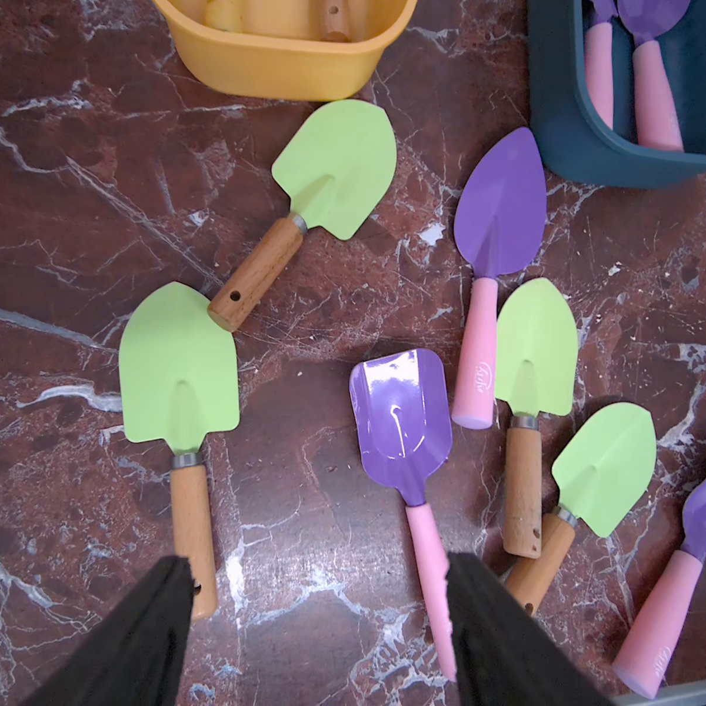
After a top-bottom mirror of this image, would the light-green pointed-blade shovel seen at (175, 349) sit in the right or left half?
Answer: Left
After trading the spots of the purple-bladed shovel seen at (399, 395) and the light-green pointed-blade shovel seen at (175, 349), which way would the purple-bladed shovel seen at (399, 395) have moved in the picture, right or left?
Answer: Left
